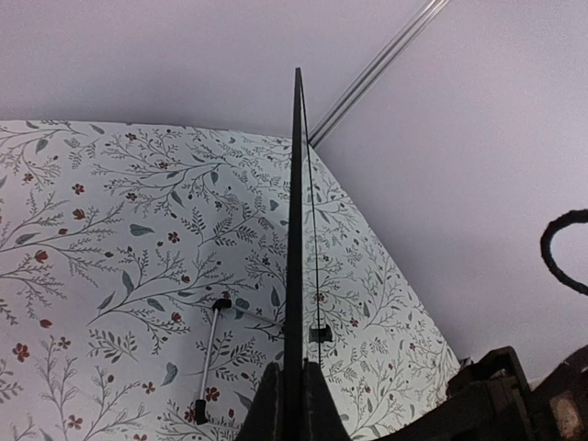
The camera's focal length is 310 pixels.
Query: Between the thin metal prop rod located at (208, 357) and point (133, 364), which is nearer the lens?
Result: Point (133, 364)
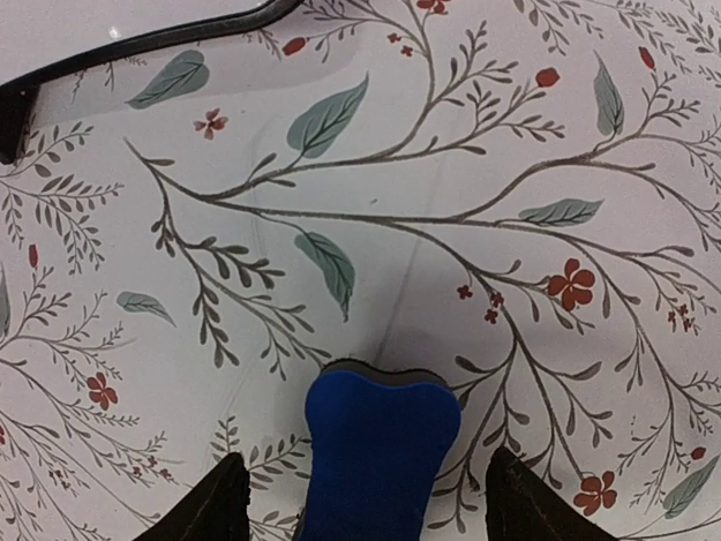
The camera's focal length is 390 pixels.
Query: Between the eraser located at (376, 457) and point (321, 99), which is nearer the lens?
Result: The eraser located at (376, 457)
